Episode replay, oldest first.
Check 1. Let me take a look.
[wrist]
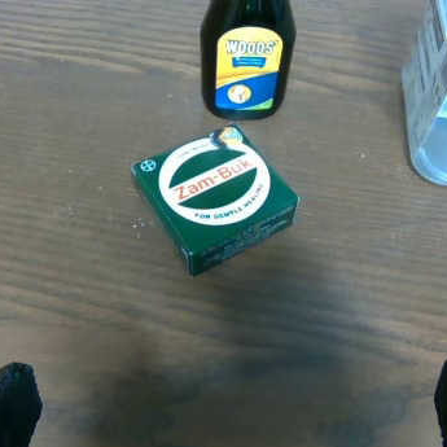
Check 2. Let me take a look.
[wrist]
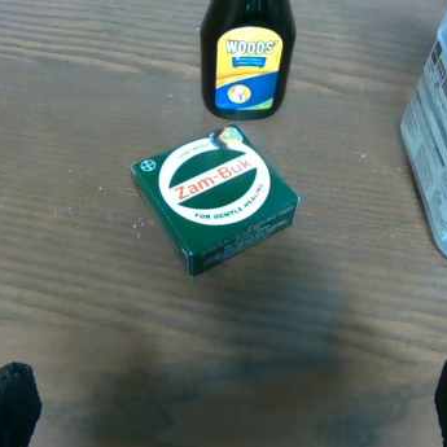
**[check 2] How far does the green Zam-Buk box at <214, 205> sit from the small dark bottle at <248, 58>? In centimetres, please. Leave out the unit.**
8.9

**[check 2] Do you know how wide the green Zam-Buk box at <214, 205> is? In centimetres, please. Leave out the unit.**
6.3

